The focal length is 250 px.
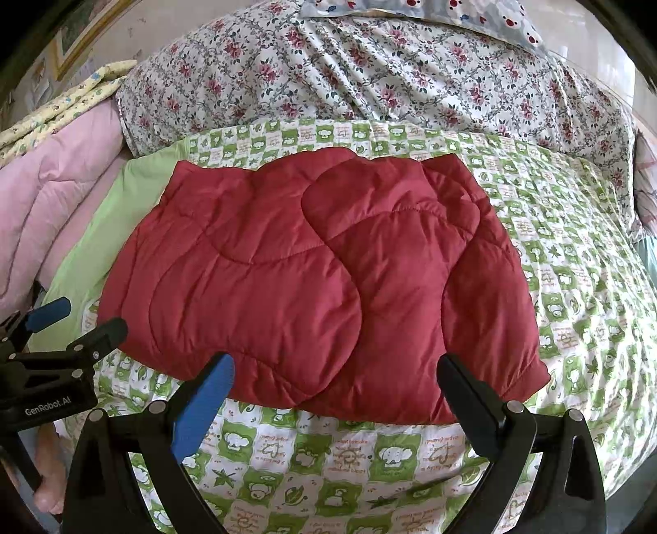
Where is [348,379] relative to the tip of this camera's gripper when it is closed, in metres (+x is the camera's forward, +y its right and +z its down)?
(0.034, 0.009, 0.030)

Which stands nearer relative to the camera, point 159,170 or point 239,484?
point 239,484

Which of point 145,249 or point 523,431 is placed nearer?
point 523,431

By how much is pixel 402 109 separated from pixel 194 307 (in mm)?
562

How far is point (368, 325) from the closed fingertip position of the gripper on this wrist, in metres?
0.051

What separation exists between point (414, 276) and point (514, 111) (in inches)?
23.52

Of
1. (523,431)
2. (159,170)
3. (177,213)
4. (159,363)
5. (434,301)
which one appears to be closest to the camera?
(523,431)

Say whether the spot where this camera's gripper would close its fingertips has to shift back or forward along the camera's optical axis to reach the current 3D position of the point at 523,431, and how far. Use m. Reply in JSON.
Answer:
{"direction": "back", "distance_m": 0.082}

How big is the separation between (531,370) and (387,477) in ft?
0.470

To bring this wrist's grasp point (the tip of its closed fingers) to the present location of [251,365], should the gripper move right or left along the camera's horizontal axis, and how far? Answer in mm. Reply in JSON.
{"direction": "left", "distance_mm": 63}

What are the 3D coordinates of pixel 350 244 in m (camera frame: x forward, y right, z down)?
(0.208, 0.014, -0.031)

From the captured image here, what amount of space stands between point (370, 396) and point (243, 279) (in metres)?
0.133

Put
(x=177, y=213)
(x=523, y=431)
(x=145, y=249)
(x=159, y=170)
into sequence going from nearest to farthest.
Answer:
1. (x=523, y=431)
2. (x=145, y=249)
3. (x=177, y=213)
4. (x=159, y=170)

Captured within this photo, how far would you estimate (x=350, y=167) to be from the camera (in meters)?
0.274

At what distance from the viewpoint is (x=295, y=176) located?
0.278 metres

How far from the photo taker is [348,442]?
0.630 ft

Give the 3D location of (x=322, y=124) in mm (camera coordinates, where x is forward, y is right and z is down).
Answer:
(482, -23, -348)

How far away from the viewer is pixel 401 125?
1.534 feet

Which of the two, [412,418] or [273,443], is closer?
[412,418]

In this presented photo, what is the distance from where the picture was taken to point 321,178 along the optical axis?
0.898 ft

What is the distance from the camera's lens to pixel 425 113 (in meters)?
0.460

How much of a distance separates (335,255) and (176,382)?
23.8 cm

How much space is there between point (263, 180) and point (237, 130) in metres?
0.366

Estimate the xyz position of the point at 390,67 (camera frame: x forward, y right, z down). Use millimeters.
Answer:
(375, 119, -446)

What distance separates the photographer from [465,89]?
15.40 inches

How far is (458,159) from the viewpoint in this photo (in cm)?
28.2

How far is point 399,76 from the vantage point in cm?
38.7
